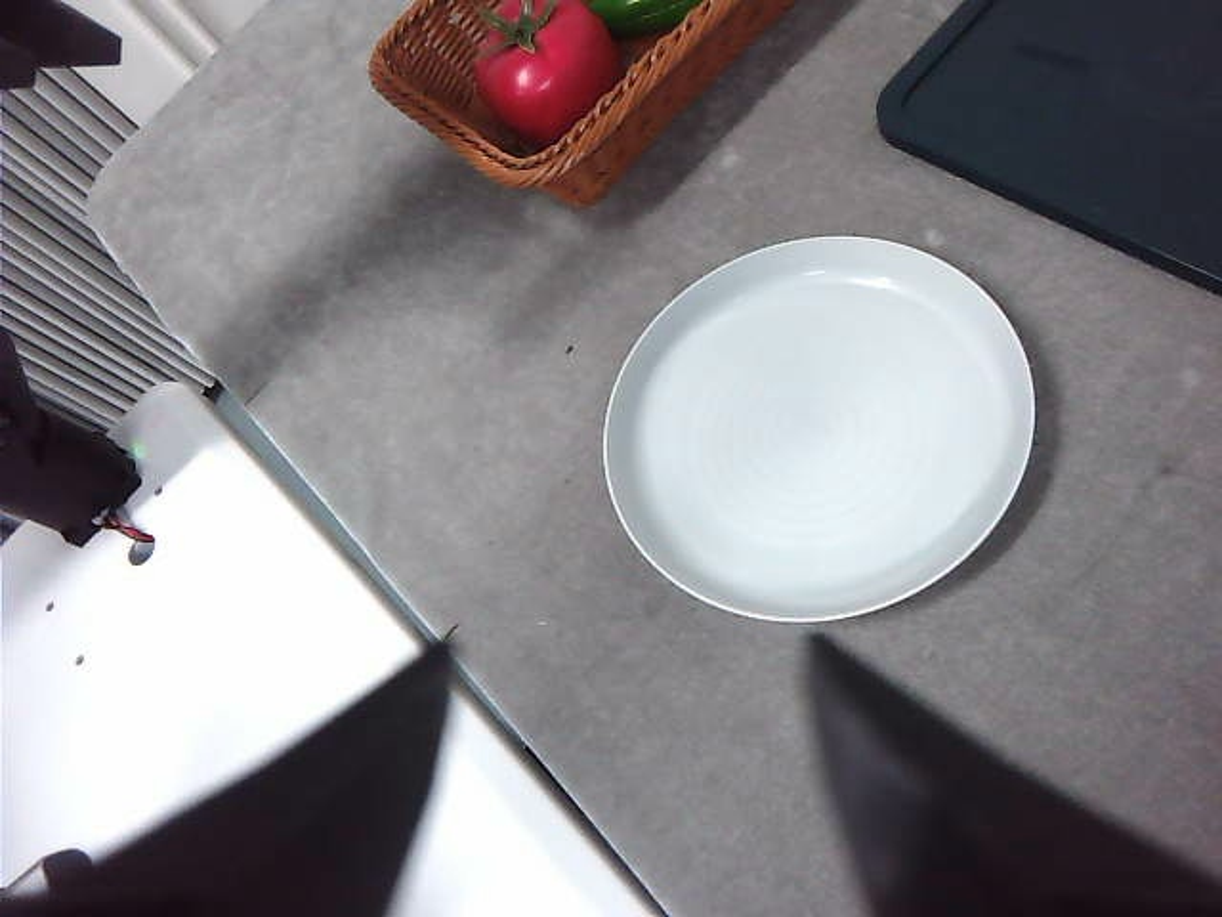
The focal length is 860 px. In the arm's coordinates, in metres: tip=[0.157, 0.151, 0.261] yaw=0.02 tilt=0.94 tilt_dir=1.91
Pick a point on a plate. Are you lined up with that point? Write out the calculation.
Plate: pixel (821, 426)
Spot straight below the gripper: (873, 831)
Offset right in the picture ≈ -0.001 m
Offset up in the picture ≈ 0.167 m
Picture right, in the arm's axes = (cos(yaw), sin(yaw)) = (cos(0.02), sin(0.02)) = (1.000, 0.020)
Picture up, in the arm's axes = (-sin(yaw), cos(yaw)) = (-0.020, 1.000)
Move = offset right × picture right + offset up × picture up = -0.001 × (1.000, 0.020) + 0.167 × (-0.020, 1.000) = (-0.004, 0.167) m
Target = tip + move = (0.157, 0.151) + (-0.004, 0.167) = (0.153, 0.318) m
Length of the move = √((-0.004)² + 0.167²) = 0.167 m
Lined up (within 0.02 m)? 0.167 ≥ 0.02, so no
